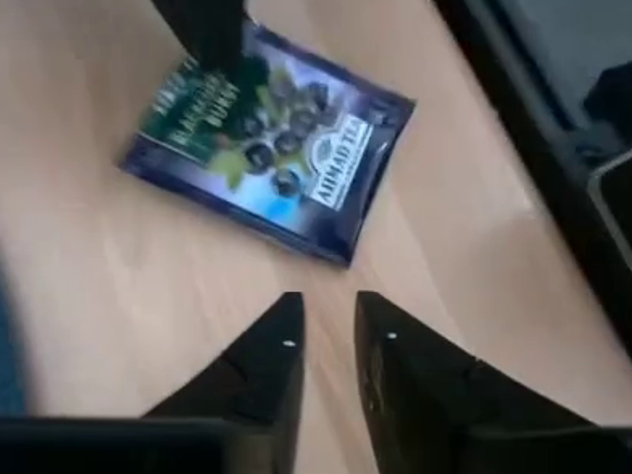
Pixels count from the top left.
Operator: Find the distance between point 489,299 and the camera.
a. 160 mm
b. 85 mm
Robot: a
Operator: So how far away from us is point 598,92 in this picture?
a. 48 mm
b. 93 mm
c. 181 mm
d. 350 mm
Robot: c
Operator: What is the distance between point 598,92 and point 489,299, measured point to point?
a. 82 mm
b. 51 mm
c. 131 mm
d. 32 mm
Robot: a
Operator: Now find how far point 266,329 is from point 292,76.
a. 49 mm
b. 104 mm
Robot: b
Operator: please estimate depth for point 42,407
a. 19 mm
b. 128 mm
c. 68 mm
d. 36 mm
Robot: b
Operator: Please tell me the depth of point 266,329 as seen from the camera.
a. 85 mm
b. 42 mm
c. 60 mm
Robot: a
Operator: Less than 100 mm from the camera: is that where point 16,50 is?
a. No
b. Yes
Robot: a
